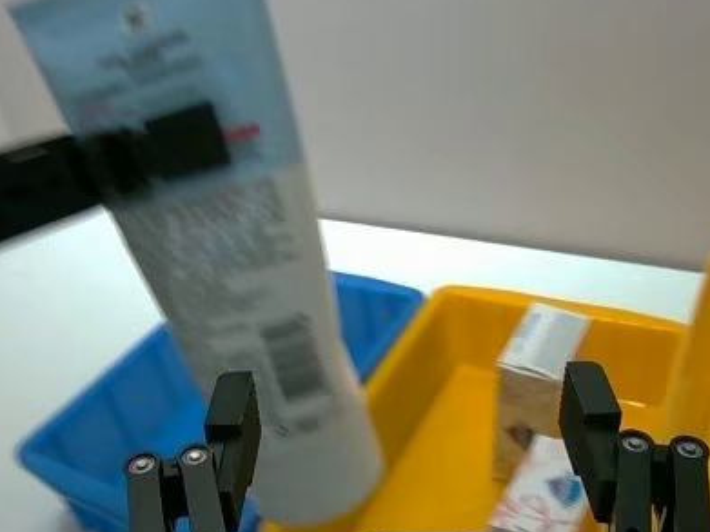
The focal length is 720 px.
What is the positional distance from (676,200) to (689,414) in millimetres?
203

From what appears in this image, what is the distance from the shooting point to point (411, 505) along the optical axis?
0.445m

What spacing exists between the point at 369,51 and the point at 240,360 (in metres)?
0.451

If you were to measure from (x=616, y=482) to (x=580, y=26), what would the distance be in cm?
44.6

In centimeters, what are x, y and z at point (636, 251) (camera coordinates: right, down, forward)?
(24.2, -1.2, 60.4)

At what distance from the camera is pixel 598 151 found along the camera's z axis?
0.568m

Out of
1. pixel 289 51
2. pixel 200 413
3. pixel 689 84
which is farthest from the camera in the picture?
pixel 289 51

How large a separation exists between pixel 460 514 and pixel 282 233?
28.7cm

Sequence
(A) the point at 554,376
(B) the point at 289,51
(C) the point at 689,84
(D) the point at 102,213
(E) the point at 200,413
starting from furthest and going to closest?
(D) the point at 102,213, (B) the point at 289,51, (E) the point at 200,413, (C) the point at 689,84, (A) the point at 554,376

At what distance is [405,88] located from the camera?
2.056ft

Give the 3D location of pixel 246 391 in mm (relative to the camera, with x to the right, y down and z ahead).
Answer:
(-26, 30, 171)

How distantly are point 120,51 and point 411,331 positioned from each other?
0.328 metres

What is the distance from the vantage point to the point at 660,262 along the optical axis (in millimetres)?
599

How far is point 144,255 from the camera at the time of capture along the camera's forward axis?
0.711 ft

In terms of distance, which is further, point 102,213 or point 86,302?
point 102,213

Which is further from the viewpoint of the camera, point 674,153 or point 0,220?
point 674,153

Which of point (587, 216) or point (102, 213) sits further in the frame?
point (102, 213)

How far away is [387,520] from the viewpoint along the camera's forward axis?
0.439 metres

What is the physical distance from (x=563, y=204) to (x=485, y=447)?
24.4 cm

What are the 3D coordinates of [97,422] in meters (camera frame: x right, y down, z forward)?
(-0.181, 0.111, 0.503)

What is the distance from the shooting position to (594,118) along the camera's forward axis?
0.555m

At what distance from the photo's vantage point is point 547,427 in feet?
1.283

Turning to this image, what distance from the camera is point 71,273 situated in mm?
795
